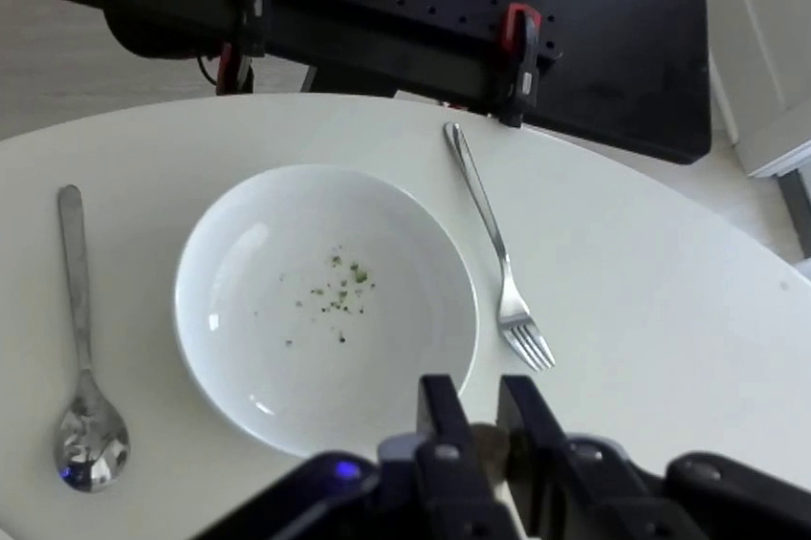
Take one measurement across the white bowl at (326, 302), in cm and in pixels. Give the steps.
Actual size: about 17.5 cm
Edge pixels: (213, 404), (429, 214)
Size in pixels = sqrt((429 - 213)^2 + (404 - 214)^2) = 288 px
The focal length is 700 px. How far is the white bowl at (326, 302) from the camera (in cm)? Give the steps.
Depth = focal length * actual size / size in pixels = 700 * 17.5 / 288 = 42.5 cm
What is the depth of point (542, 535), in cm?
13.5
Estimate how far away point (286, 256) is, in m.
0.444
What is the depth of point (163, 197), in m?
0.443
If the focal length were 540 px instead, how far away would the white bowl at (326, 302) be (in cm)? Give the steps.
Depth = focal length * actual size / size in pixels = 540 * 17.5 / 288 = 32.8 cm
